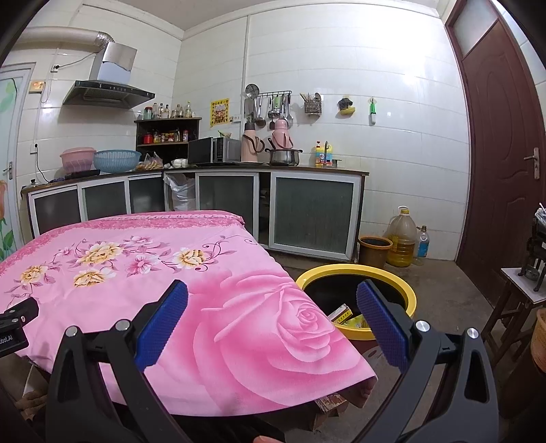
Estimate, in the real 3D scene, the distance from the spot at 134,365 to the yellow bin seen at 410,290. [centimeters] 48.7cm
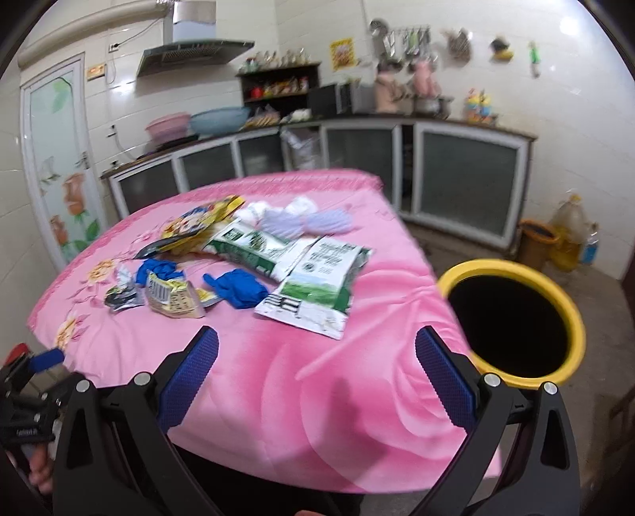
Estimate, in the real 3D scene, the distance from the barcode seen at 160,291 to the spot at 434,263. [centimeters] 125.9cm
